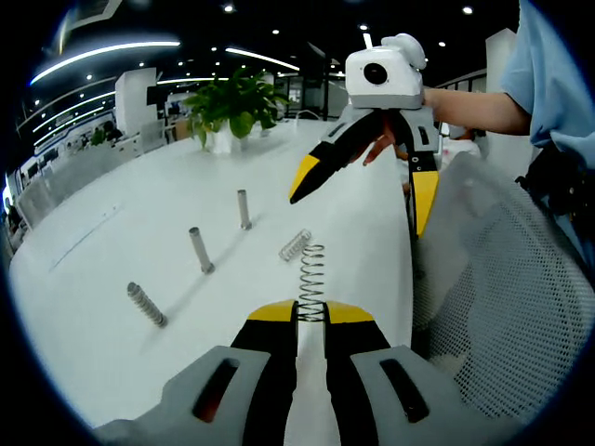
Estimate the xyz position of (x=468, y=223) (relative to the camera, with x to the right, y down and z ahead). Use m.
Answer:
(0.208, 0.008, 0.188)

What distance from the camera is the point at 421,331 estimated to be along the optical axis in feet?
0.545

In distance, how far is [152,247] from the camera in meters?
0.229

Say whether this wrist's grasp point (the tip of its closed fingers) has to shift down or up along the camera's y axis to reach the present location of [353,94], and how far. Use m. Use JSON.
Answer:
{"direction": "up", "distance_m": 0.185}

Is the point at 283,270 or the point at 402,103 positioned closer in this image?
the point at 402,103

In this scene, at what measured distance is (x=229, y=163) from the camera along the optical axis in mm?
536

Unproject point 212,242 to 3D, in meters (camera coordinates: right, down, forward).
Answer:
(-0.130, 0.035, 0.252)

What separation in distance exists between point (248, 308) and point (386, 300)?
14.3cm

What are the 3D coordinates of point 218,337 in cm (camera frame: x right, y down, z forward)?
(-7.9, 11.0, 14.2)

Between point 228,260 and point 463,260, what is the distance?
0.937 ft

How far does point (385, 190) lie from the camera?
420 millimetres

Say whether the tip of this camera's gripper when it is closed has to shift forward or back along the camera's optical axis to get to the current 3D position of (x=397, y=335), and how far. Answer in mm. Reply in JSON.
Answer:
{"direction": "forward", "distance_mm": 32}

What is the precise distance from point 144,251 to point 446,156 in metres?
1.186

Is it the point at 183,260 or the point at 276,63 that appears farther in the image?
the point at 276,63

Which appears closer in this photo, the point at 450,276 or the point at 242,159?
the point at 450,276

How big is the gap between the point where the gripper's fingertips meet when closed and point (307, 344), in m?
0.061

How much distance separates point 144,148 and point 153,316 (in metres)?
3.229

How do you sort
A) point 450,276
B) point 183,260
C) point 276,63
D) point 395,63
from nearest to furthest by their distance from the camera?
point 395,63, point 450,276, point 183,260, point 276,63

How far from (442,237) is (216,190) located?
425mm

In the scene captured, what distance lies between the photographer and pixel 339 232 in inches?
11.16

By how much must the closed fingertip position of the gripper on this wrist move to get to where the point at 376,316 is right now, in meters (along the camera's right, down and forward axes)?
(0.068, 0.040, 0.053)

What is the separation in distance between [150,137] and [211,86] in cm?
275.3

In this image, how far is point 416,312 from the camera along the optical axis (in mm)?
187

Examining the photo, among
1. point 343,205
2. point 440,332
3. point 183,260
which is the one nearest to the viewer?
point 440,332

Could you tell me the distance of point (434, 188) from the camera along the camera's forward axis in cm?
13.0

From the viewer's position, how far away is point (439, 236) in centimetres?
22.9

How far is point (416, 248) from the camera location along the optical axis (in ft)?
0.851
